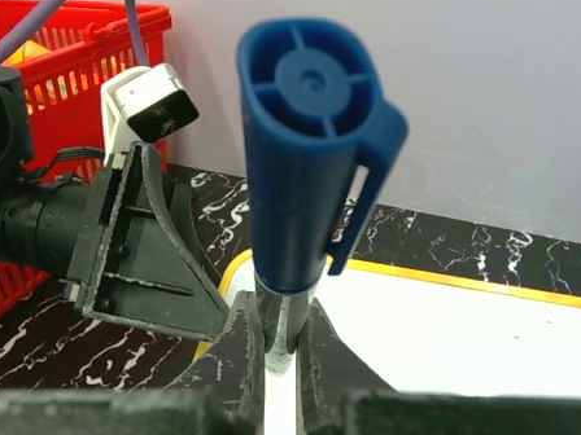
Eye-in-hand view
Out of the surface at (385,34) and the surface at (136,133), the one further from the camera is the surface at (385,34).
Out of the surface at (154,346) and the surface at (192,139), the one further from the camera is the surface at (192,139).
Out of the surface at (156,249) and the surface at (293,180), the one further from the camera is the surface at (156,249).
